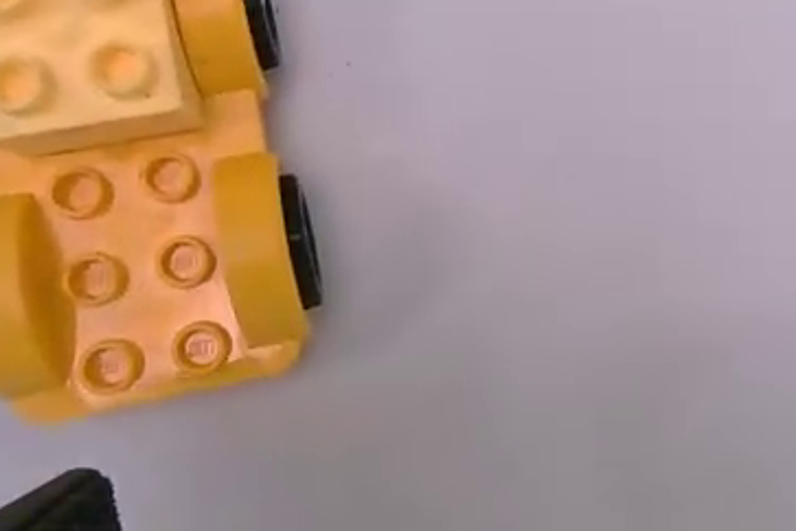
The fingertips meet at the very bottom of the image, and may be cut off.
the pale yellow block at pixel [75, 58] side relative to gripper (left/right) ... Left.
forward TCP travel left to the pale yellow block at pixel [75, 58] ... 6.5cm.
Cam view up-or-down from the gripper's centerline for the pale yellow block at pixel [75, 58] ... Up.
